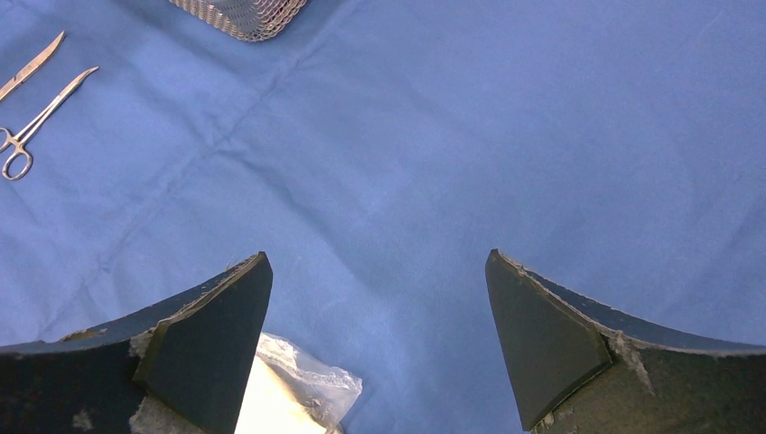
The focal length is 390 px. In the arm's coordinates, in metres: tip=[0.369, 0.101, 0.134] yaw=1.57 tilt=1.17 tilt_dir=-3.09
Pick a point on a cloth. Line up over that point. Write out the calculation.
Cloth: at (432, 131)
Going straight down, the gripper lands at: (401, 292)
Offset right in the picture: about 0.026 m
Offset up in the picture: about 0.118 m
Picture right, in the arm's axes = (cos(yaw), sin(yaw)) = (cos(1.57), sin(1.57)) = (0.001, 1.000)
Picture up, in the arm's axes = (-sin(yaw), cos(yaw)) = (-1.000, 0.001)
Move = offset right * picture right + offset up * picture up = 0.026 * (0.001, 1.000) + 0.118 * (-1.000, 0.001) = (-0.118, 0.026) m
Goal = tip + move = (0.369, 0.101) + (-0.118, 0.026) = (0.251, 0.127) m
Distance to move = sqrt((-0.118)^2 + 0.026^2) = 0.121 m
Lined up before the move (within 0.02 m)? 0.121 >= 0.02, so no
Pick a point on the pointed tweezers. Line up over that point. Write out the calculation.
Pointed tweezers: at (43, 56)
Going straight down, the gripper lands at: (401, 292)
Offset right in the picture: about -0.341 m
Offset up in the picture: about 0.230 m
Picture right, in the arm's axes = (cos(yaw), sin(yaw)) = (cos(1.57), sin(1.57)) = (0.001, 1.000)
Picture up, in the arm's axes = (-sin(yaw), cos(yaw)) = (-1.000, 0.001)
Move = offset right * picture right + offset up * picture up = -0.341 * (0.001, 1.000) + 0.230 * (-1.000, 0.001) = (-0.230, -0.341) m
Goal = tip + move = (0.369, 0.101) + (-0.230, -0.341) = (0.139, -0.240) m
Distance to move = sqrt((-0.230)^2 + (-0.341)^2) = 0.411 m
Lined up before the move (within 0.02 m)? 0.411 >= 0.02, so no
